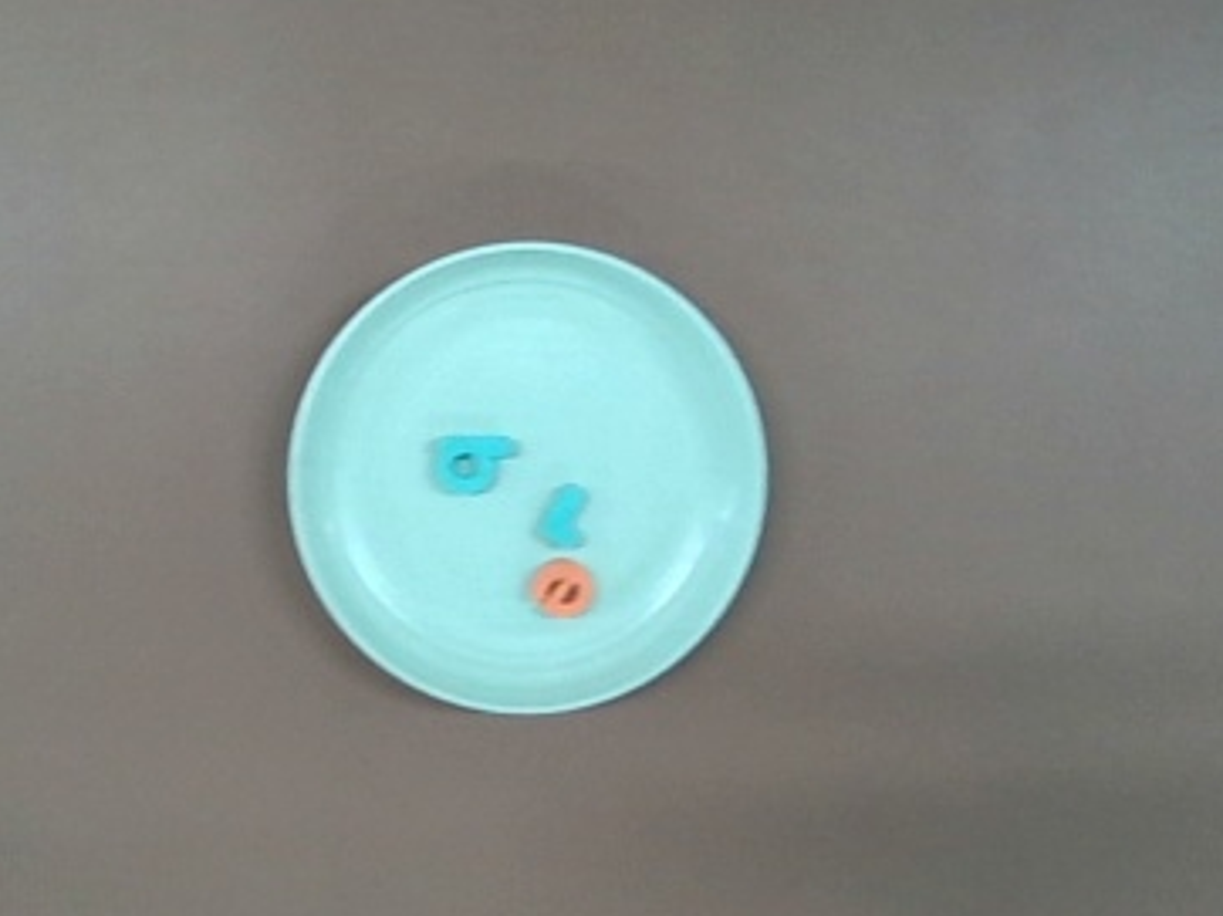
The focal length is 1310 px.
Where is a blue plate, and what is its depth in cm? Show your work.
Location: (532, 407)
Edges: (288, 476), (765, 476)
Apparent size = 765 - 288 = 477 px
Actual size ≈ 20.0 cm
Depth = focal length × actual size / apparent size = 1310 × 20.0 / 477 = 54.9 cm
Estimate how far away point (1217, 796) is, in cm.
57.9
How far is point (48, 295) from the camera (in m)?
0.566
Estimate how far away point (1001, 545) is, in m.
0.570
